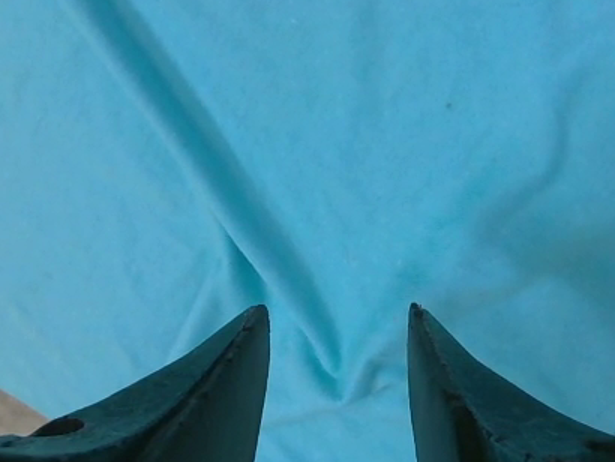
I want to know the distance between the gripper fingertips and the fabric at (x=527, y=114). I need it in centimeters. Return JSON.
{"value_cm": 10.2}
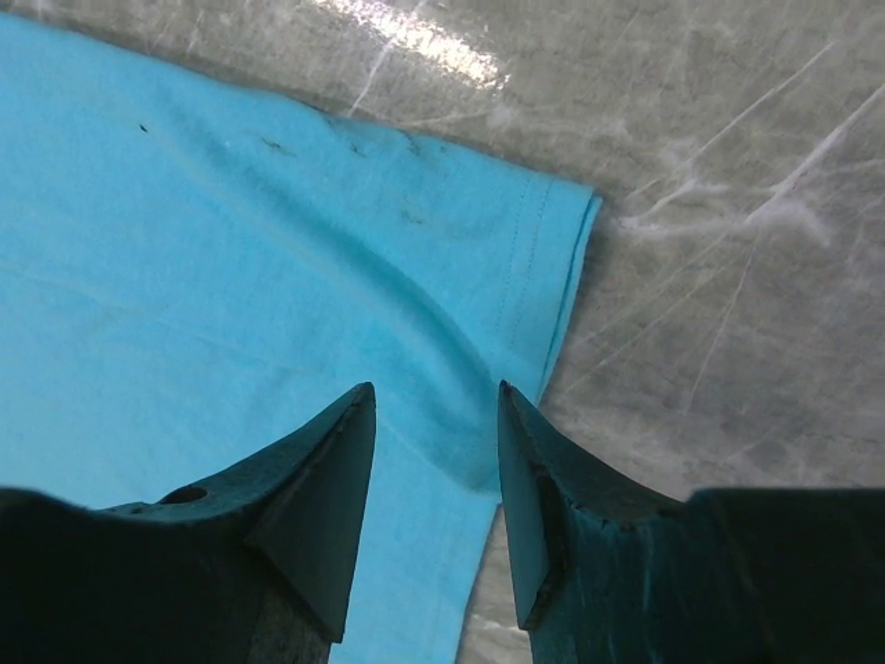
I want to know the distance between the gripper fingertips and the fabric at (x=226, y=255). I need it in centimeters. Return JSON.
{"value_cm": 11.5}
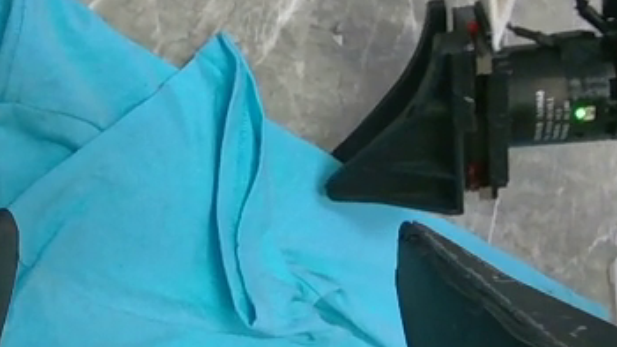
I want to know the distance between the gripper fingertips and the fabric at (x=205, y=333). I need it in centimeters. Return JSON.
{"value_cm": 23.0}
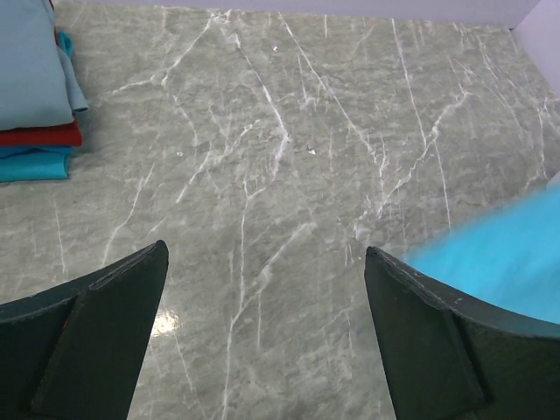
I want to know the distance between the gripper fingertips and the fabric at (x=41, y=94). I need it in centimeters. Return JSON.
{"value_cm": 28.1}
